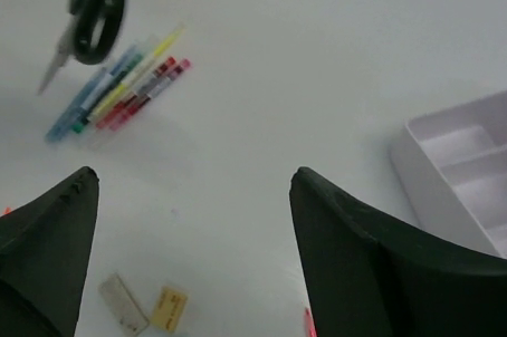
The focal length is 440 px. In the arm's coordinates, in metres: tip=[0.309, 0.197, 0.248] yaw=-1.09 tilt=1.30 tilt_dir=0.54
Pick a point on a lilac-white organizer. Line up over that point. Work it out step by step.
Lilac-white organizer: at (496, 163)
Spot straight below the gripper: (253, 268)
Error right in the image ≈ 0.204 m
Error up in the image ≈ 0.072 m
Image right, in the arm's axes = (cos(yaw), sin(yaw)) = (cos(-1.09), sin(-1.09)) = (0.462, -0.887)
Image up, in the arm's axes = (-sin(yaw), cos(yaw)) = (0.887, 0.462)
Move = error right × image right + error up × image up = 0.204 × (0.462, -0.887) + 0.072 × (0.887, 0.462) = (0.158, -0.148) m
Target = tip + move = (0.309, 0.197) + (0.158, -0.148) = (0.467, 0.049) m
Length of the move = √(0.158² + (-0.148)²) = 0.216 m
Lined up already (within 0.02 m)? 0.216 ≥ 0.02, so no
